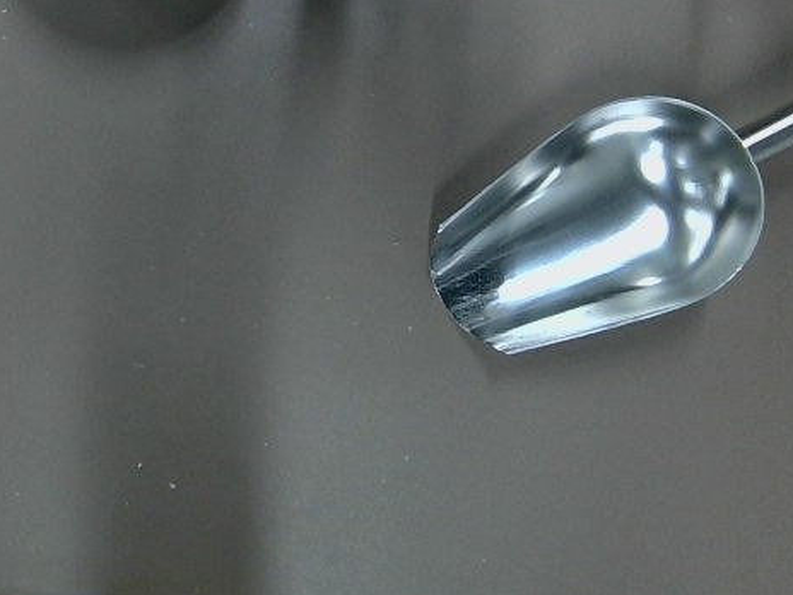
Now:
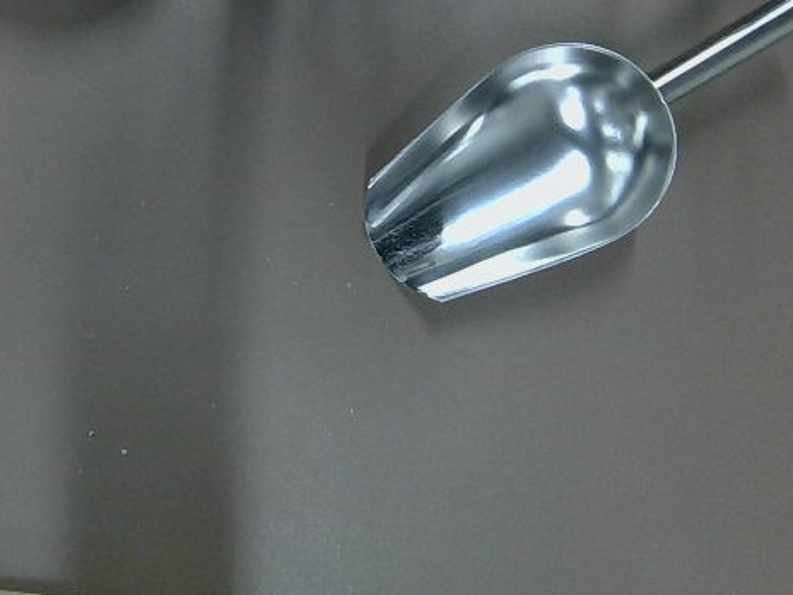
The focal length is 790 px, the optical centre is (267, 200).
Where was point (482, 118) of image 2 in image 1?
[559, 169]
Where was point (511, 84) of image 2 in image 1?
[590, 136]
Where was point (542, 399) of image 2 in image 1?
[603, 457]
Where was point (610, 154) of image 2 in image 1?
[690, 212]
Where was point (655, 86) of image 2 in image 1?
[744, 145]
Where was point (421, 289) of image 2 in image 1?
[486, 340]
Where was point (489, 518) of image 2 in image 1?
[543, 576]
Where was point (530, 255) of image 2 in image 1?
[602, 312]
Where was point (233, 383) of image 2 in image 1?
[286, 424]
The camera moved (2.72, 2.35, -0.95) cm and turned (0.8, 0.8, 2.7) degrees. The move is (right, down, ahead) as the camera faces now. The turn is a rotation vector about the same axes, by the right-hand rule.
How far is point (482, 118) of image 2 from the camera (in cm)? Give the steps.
Same point in image 1: (559, 169)
Lens distortion: small
Corrected for the turn = (559, 169) rotated by (-0.8, -0.8, -2.7) degrees = (545, 167)
Parallax in x = 545 − 482 = 63 px
Pixels from centre = 545 − 267 = 278 px
Depth = (focal length × move right − pixels from centre × move ahead) / parallax = (790 × 2.72 − 278 × (-0.95)) / 63 = (2148.8 − (-264.1)) / 63 = 2412.9 / 63 = 38.3 cm
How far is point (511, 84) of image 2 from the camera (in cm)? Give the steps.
Same point in image 1: (590, 136)
Lens distortion: small
Corrected for the turn = (590, 136) rotated by (-0.8, -0.8, -2.7) degrees = (574, 133)
Parallax in x = 574 − 511 = 63 px
Pixels from centre = 574 − 267 = 307 px
Depth = (focal length × move right − pixels from centre × move ahead) / parallax = (790 × 2.72 − 307 × (-0.95)) / 63 = (2148.8 − (-291.65)) / 63 = 2440.45 / 63 = 38.7 cm
